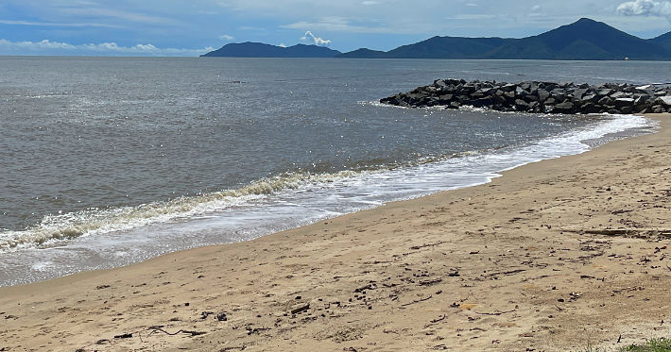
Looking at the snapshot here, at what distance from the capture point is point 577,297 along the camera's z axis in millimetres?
6671

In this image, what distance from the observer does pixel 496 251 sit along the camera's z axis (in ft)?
29.2

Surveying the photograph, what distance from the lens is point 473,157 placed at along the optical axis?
873 inches

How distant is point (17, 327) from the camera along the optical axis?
7545mm

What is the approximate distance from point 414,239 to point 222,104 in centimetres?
4177

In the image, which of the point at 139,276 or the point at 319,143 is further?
the point at 319,143

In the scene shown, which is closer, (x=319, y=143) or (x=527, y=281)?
(x=527, y=281)

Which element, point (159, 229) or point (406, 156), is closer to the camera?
point (159, 229)

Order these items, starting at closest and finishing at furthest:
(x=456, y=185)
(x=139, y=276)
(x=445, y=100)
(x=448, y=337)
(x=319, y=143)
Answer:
(x=448, y=337), (x=139, y=276), (x=456, y=185), (x=319, y=143), (x=445, y=100)

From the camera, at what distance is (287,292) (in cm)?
794

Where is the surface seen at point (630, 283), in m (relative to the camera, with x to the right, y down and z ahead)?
(3.12, 1.13, 6.98)

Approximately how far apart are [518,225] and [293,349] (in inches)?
224

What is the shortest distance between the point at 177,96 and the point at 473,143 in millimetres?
41708

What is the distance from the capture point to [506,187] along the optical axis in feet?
49.9

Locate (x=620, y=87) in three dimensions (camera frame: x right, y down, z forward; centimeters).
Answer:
(1978, -623, 4473)

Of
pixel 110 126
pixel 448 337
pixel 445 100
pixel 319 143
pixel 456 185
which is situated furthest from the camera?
pixel 445 100

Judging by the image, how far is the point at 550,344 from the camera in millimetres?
5433

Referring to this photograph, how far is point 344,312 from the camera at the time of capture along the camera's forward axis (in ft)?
22.7

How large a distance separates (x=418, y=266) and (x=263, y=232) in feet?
14.9

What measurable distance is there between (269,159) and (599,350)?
17.6 m

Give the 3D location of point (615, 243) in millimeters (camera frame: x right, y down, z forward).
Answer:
(3749, 898, 8773)

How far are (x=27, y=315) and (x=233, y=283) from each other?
8.51ft

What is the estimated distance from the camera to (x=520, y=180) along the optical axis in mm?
16140
